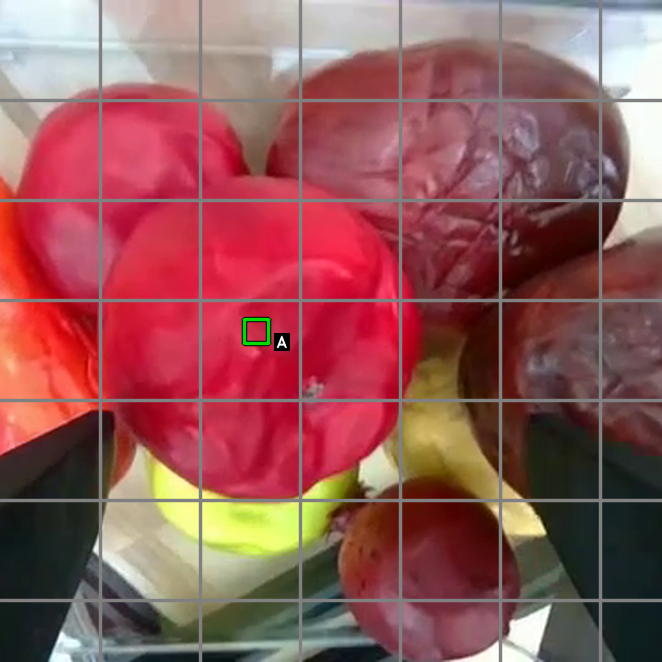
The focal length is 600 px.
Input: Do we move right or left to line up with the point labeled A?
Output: left
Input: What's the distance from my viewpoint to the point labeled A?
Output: 96 mm
